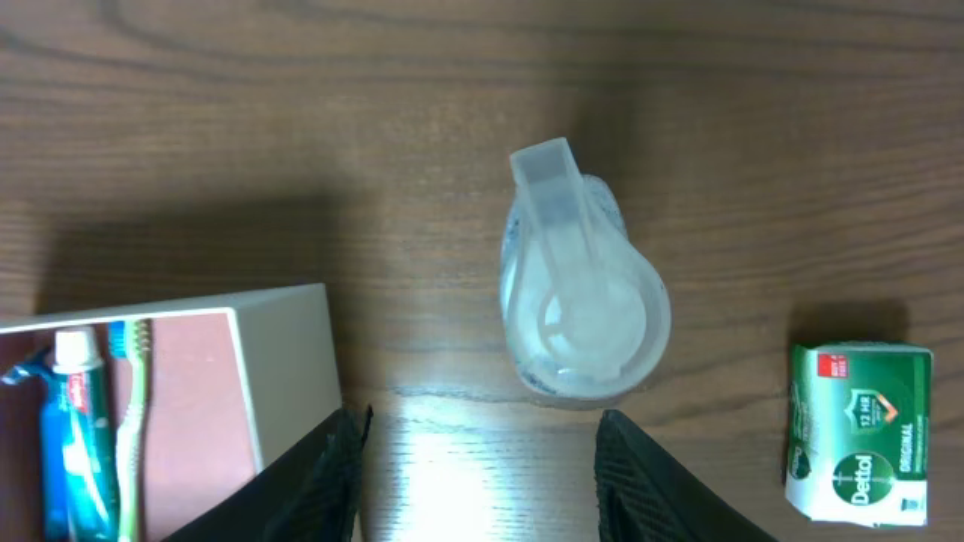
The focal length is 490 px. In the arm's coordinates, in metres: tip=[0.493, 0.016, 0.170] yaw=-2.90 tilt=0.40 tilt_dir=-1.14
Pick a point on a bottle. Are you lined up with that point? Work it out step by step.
Bottle: pixel (583, 301)
Spot straight below the gripper: (504, 320)
Error right in the picture ≈ 0.021 m
Error up in the picture ≈ 0.028 m
Picture right, in the arm's axes = (cos(yaw), sin(yaw)) = (cos(-2.90), sin(-2.90)) = (-0.971, -0.239)
Picture up, in the arm's axes = (-sin(yaw), cos(yaw)) = (0.239, -0.971)
Move = error right · picture right + error up · picture up = 0.021 · (-0.971, -0.239) + 0.028 · (0.239, -0.971) = (-0.014, -0.032) m
New position = tip + move = (0.493, 0.016) + (-0.014, -0.032) = (0.479, -0.016) m
Distance to move = √((-0.014)² + (-0.032)²) = 0.035 m
Lined up (within 0.02 m)? 0.035 ≥ 0.02, so no
